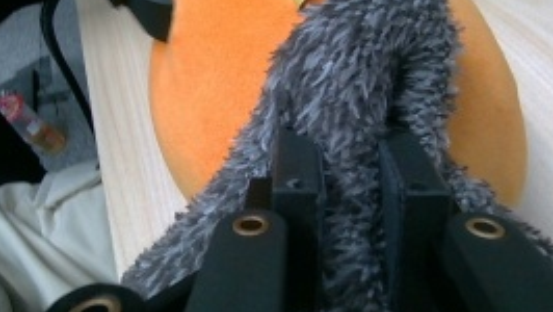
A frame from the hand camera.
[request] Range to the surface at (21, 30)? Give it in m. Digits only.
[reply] 1.565
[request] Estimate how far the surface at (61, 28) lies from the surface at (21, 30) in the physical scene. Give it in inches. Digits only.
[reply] 6.8
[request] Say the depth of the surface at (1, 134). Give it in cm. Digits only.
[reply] 46.3
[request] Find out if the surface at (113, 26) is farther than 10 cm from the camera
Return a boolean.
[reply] True
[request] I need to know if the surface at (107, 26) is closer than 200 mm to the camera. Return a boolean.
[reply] False
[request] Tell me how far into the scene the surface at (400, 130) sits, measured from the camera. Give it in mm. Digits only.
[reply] 93
